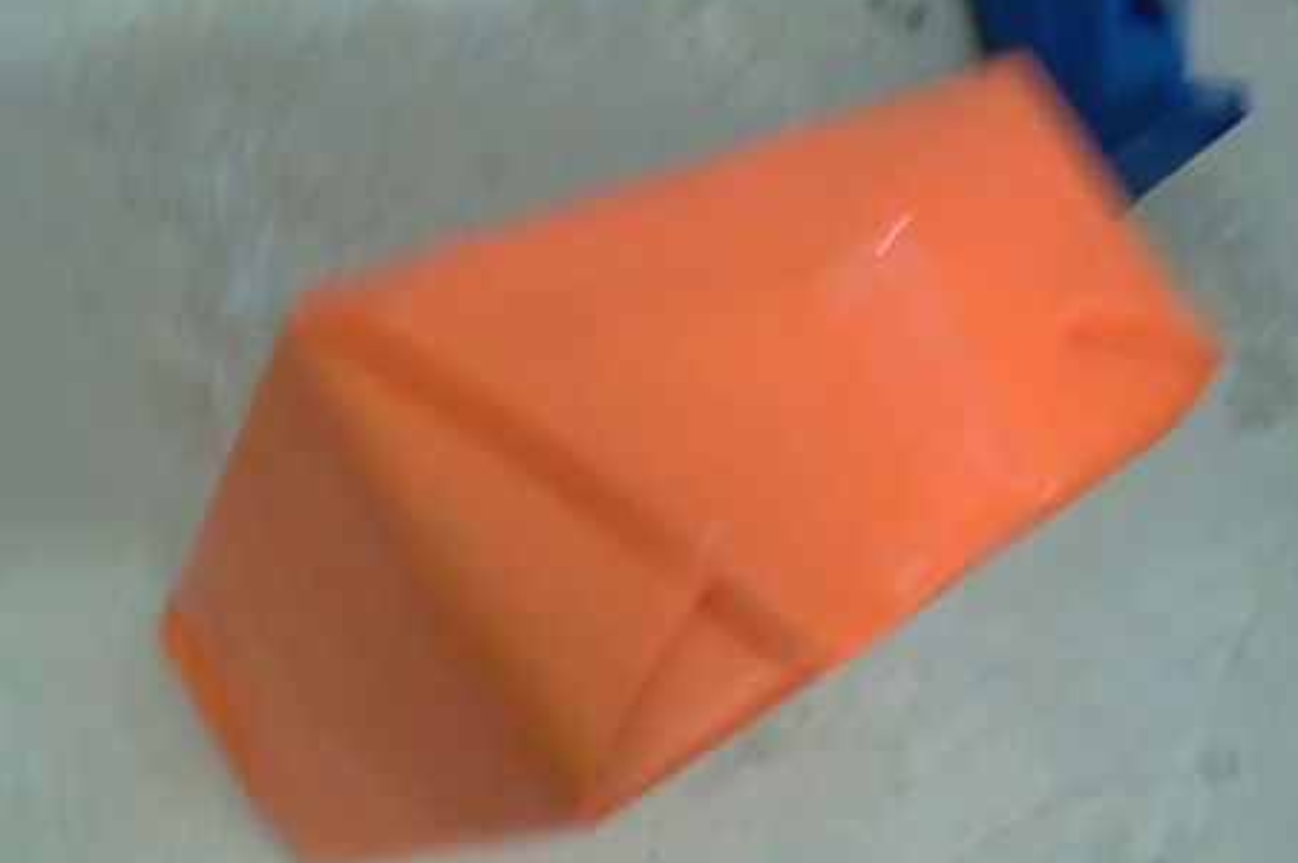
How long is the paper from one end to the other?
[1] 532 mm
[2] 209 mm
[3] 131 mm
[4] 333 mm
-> 2
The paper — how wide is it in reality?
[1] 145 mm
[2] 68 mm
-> 2
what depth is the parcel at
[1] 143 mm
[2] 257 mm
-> 1
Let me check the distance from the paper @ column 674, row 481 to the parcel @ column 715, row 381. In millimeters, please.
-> 16 mm
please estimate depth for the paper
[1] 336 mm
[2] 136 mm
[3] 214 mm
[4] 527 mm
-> 2
